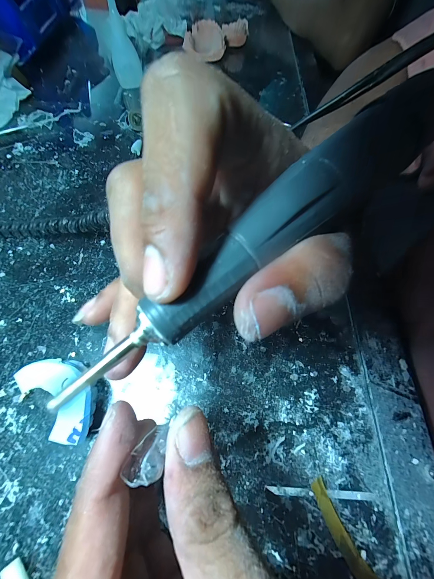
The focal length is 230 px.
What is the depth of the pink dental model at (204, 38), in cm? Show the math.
Opposite edges: (204, 19), (204, 62)
Physical size ≈ 6.7 cm
Apparent size = 62 - 19 = 43 px
Depth = focal length × physical size / apparent size = 230 × 6.7 / 43 = 35.8 cm
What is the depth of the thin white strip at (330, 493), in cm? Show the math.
Opposite edges: (268, 491), (374, 497)
Physical size ≈ 6.0 cm
Apparent size = √((374 - 268)² + (497 - 491)²) = 106 px
Depth = focal length × physical size / apparent size = 230 × 6.0 / 106 = 13.0 cm
